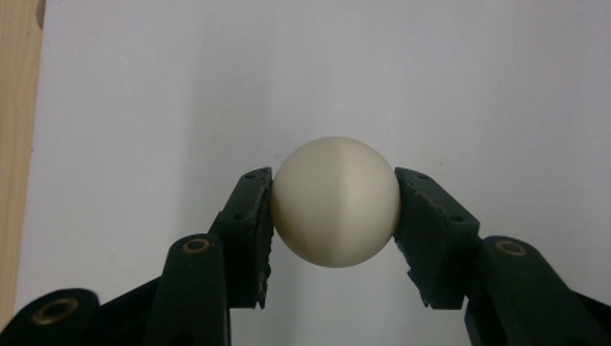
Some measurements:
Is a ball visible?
yes

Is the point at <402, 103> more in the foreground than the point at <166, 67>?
yes

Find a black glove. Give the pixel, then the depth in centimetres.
There isn't a black glove in this view.

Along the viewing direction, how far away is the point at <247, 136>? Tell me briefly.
Around 26.9 cm.

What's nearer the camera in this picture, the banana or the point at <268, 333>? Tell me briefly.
There isn't a banana in this view.

